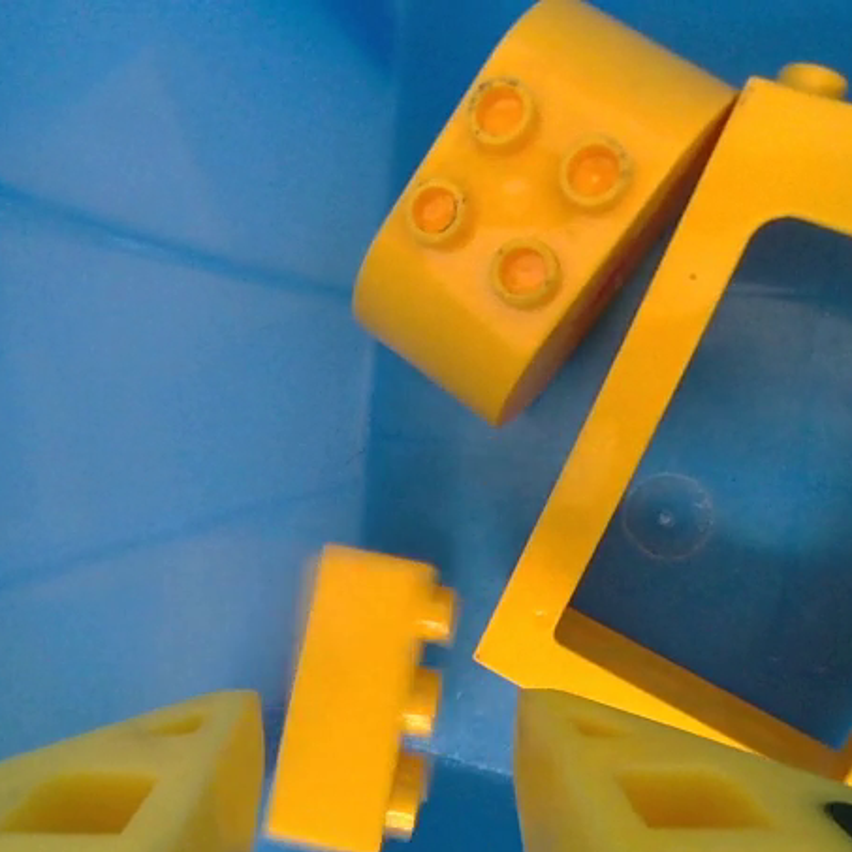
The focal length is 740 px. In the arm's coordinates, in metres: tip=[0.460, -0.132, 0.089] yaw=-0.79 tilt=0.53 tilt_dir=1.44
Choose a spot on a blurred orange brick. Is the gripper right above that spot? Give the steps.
Blurred orange brick: at (352, 698)
Where the gripper would land: (491, 612)
Offset right in the image ≈ -0.016 m
Offset up in the image ≈ -0.007 m
Image right, in the arm's axes = (cos(yaw), sin(yaw)) = (cos(-0.79), sin(-0.79)) = (0.704, -0.710)
Image up, in the arm's axes = (-sin(yaw), cos(yaw)) = (0.710, 0.704)
Move = offset right × image right + offset up × image up = -0.016 × (0.704, -0.710) + (-0.007) × (0.710, 0.704) = (-0.016, 0.006) m
Target = tip + move = (0.460, -0.132) + (-0.016, 0.006) = (0.444, -0.126) m
Distance to move = √((-0.016)² + 0.006²) = 0.017 m
Lined up (within 0.02 m)? 0.017 < 0.02, so yes
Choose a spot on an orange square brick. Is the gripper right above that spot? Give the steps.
Orange square brick: at (536, 207)
Where the gripper would land: (491, 612)
Offset right in the image ≈ 0.015 m
Offset up in the image ≈ 0.069 m
Image right, in the arm's axes = (cos(yaw), sin(yaw)) = (cos(-0.79), sin(-0.79)) = (0.704, -0.710)
Image up, in the arm's axes = (-sin(yaw), cos(yaw)) = (0.710, 0.704)
Move = offset right × image right + offset up × image up = 0.015 × (0.704, -0.710) + 0.069 × (0.710, 0.704) = (0.060, 0.038) m
Target = tip + move = (0.460, -0.132) + (0.060, 0.038) = (0.520, -0.094) m
Distance to move = √(0.060² + 0.038²) = 0.071 m
Lined up (within 0.02 m)? 0.071 ≥ 0.02, so no
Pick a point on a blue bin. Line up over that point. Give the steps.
Blue bin: at (47, 378)
Where the gripper would land: (491, 612)
Offset right in the image ≈ -0.036 m
Offset up in the image ≈ 0.044 m
Image right, in the arm's axes = (cos(yaw), sin(yaw)) = (cos(-0.79), sin(-0.79)) = (0.704, -0.710)
Image up, in the arm's axes = (-sin(yaw), cos(yaw)) = (0.710, 0.704)
Move = offset right × image right + offset up × image up = -0.036 × (0.704, -0.710) + 0.044 × (0.710, 0.704) = (0.006, 0.057) m
Target = tip + move = (0.460, -0.132) + (0.006, 0.057) = (0.466, -0.075) m
Distance to move = √(0.006² + 0.057²) = 0.057 m
Lined up before moving (within 0.02 m)? 0.057 ≥ 0.02, so no
